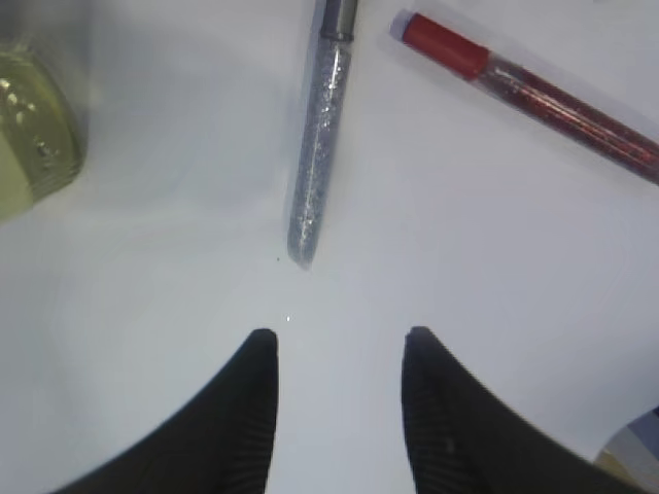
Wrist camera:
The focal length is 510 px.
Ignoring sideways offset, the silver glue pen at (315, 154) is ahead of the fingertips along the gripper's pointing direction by 111 millimetres.
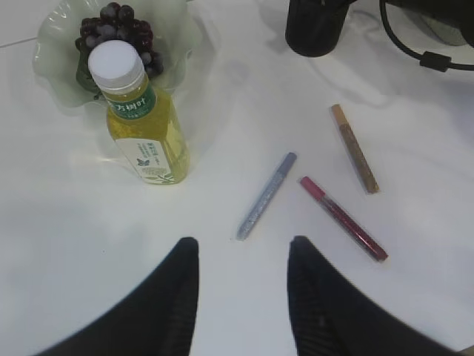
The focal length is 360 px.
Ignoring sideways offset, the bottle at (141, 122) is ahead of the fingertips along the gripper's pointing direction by 227 millimetres.
